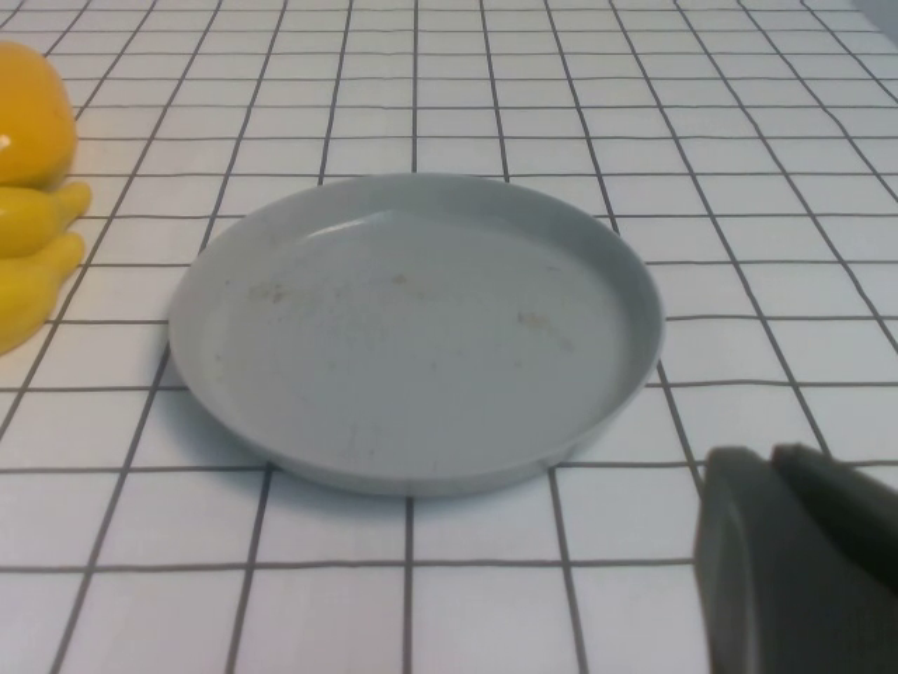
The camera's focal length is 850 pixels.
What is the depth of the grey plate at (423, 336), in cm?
32.7
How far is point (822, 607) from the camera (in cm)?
7.6
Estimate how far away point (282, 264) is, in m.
0.388
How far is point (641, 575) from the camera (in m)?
0.269
